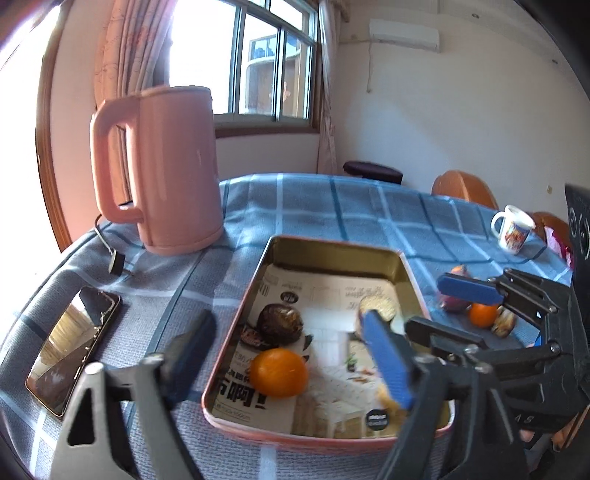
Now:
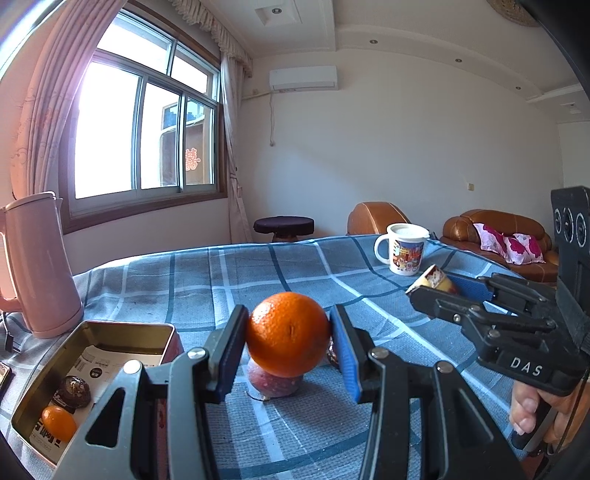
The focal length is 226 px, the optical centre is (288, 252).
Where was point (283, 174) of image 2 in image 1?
[377, 122]
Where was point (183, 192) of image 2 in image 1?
[278, 121]
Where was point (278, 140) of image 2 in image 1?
[375, 89]
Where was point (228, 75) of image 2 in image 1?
[327, 16]
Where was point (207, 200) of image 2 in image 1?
[300, 133]
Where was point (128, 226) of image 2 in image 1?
[224, 147]
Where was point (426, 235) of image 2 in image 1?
[532, 225]
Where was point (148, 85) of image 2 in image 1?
[247, 15]
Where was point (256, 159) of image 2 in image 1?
[351, 102]
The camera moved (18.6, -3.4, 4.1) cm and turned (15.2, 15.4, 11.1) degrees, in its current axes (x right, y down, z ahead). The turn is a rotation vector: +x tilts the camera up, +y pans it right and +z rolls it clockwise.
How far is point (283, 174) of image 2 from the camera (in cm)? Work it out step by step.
Same point in image 1: (377, 122)
Lens distortion: too large to triangulate
Depth by eye: about 249.3 cm
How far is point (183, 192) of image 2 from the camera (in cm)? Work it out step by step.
Same point in image 1: (278, 121)
Lens distortion: too large to triangulate
Depth by eye: about 172.7 cm
